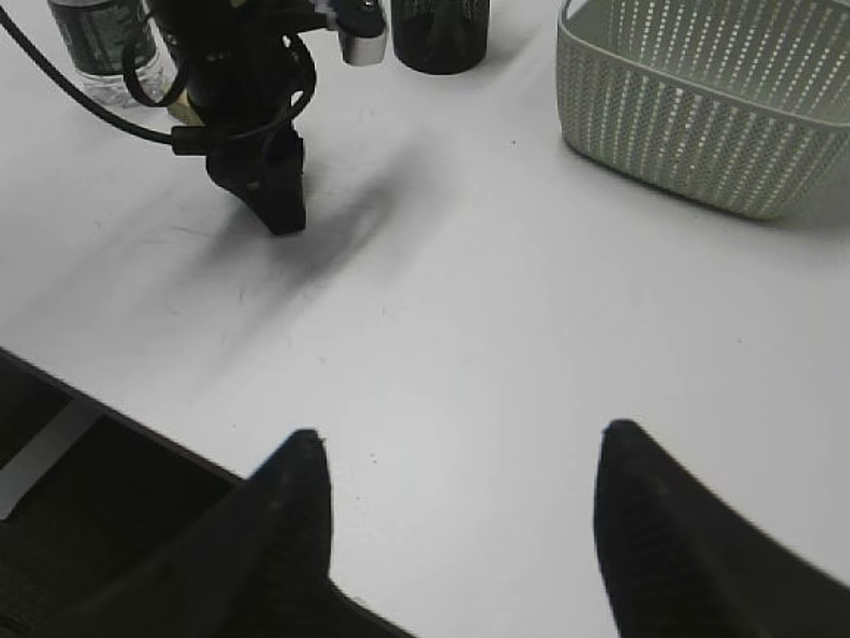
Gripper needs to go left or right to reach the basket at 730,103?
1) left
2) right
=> 2)
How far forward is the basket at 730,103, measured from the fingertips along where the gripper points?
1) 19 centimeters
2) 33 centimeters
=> 2)
